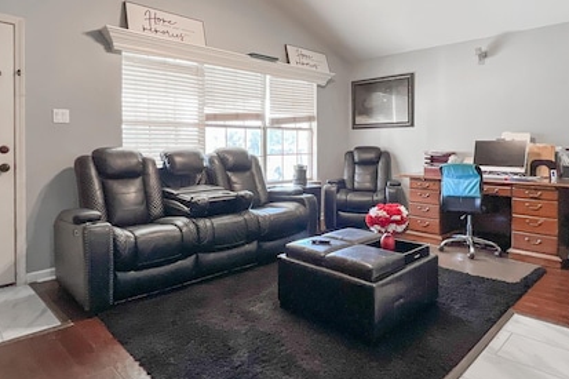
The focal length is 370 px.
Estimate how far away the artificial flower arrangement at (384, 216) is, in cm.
240.2
